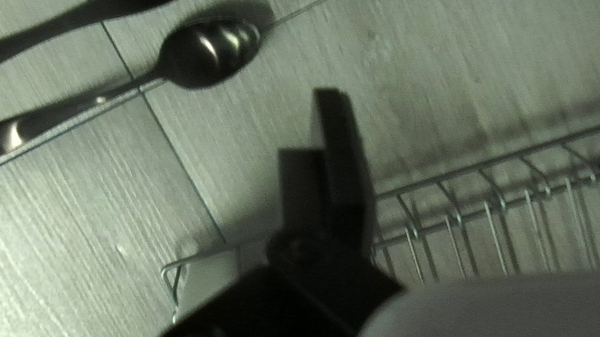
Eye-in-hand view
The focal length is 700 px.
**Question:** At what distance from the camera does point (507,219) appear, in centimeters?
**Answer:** That's 47.4 cm.

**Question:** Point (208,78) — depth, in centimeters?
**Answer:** That's 41.9 cm.

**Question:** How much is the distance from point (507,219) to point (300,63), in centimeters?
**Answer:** Close to 17.2 cm.

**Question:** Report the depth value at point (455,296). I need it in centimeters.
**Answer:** Somewhere near 8.4 cm.

